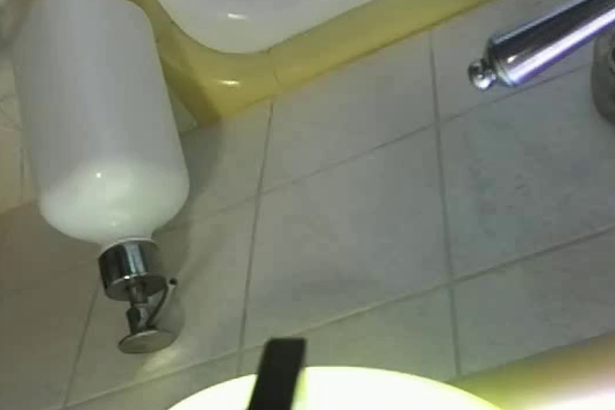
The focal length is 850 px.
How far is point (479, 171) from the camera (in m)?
0.402
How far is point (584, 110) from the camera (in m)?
0.394
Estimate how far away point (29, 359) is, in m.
0.483
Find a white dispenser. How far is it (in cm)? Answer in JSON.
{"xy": [100, 105], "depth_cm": 43.0}
